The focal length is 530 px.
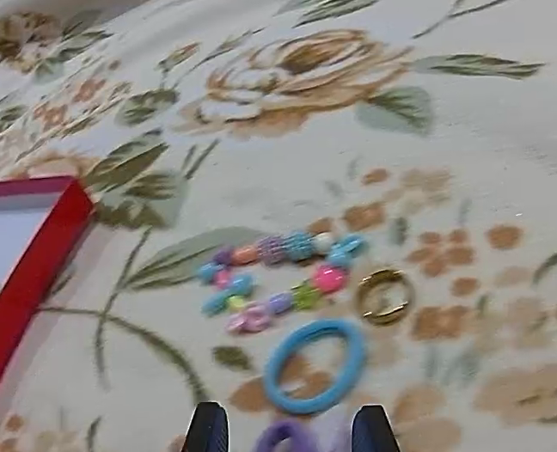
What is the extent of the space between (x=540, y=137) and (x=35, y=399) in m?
0.280

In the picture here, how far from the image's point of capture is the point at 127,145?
377 mm

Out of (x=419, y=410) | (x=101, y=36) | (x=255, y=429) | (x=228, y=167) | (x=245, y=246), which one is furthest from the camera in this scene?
(x=101, y=36)

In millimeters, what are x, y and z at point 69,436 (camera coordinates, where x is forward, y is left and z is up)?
(214, 96, -94)

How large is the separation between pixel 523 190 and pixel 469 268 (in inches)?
1.83

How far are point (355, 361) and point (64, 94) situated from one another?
0.435 metres

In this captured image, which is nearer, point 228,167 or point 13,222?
point 228,167

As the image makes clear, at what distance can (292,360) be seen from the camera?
202 mm

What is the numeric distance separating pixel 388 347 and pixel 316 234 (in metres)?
0.071

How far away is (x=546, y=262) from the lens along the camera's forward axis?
185 mm

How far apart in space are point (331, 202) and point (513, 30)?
0.171 meters

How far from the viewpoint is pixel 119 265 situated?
0.290 meters

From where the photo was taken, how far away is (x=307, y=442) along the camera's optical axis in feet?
0.517

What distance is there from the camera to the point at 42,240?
297 mm

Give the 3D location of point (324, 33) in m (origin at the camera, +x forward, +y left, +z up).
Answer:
(0.362, -0.033, 0.138)

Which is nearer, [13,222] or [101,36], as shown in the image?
[13,222]

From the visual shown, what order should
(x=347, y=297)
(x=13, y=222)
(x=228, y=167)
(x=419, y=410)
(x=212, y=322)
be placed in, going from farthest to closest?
(x=13, y=222) → (x=228, y=167) → (x=212, y=322) → (x=347, y=297) → (x=419, y=410)

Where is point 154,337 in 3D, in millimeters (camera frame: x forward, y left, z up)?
(240, 58, -52)

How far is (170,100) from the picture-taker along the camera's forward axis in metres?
0.389

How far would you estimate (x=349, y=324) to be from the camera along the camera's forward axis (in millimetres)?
201

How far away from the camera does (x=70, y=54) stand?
55.2cm

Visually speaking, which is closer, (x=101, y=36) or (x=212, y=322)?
(x=212, y=322)

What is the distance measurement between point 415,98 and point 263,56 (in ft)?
0.455
